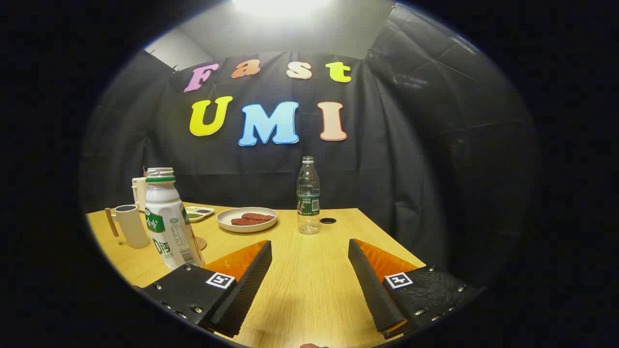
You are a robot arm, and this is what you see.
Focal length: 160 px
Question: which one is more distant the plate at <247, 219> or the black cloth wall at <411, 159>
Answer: The black cloth wall is the more distant one.

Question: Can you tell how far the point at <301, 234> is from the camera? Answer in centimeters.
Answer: About 38.0 cm.

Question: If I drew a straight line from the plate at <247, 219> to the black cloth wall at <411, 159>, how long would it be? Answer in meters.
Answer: Estimated: 0.803 m.

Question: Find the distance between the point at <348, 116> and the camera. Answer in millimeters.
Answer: Close to 831 mm.

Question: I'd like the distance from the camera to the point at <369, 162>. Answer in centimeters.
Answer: I'd say 81.5 cm.

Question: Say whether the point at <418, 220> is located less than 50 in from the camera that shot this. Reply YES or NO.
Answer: YES.

